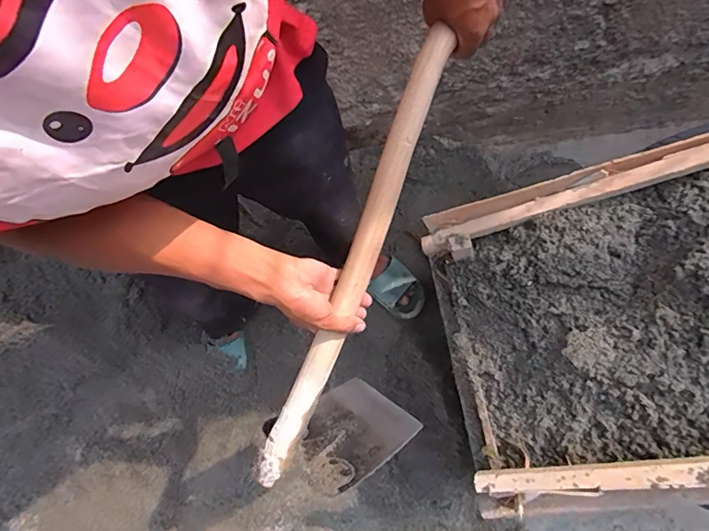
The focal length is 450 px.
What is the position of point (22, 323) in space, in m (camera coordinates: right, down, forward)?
(-0.917, 0.161, 1.246)

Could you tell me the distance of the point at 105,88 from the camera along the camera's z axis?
0.23 metres

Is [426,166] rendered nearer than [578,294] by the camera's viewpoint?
No

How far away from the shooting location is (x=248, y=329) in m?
1.23

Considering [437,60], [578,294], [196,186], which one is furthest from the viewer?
[578,294]

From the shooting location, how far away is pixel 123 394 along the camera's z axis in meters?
1.23

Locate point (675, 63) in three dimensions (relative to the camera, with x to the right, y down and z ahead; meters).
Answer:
(0.773, -0.487, 1.086)

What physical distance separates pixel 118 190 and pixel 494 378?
74.6cm

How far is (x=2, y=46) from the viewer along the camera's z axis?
187 millimetres

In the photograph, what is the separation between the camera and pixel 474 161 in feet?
4.54

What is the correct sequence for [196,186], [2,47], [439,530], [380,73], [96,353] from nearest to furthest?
1. [2,47]
2. [196,186]
3. [380,73]
4. [439,530]
5. [96,353]

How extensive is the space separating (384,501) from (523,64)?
1.11m

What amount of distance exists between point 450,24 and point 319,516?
1129mm

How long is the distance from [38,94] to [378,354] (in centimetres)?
109.4

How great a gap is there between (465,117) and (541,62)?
232 mm

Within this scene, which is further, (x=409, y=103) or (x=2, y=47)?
(x=409, y=103)

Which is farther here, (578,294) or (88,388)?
(88,388)

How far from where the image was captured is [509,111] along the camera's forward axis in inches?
47.91

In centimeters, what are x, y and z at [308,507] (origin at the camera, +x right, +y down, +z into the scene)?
(-11.7, 62.2, 115.5)

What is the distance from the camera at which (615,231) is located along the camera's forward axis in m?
0.75

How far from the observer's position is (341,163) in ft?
2.37

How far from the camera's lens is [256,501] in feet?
3.83

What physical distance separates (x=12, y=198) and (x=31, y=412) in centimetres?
128.4
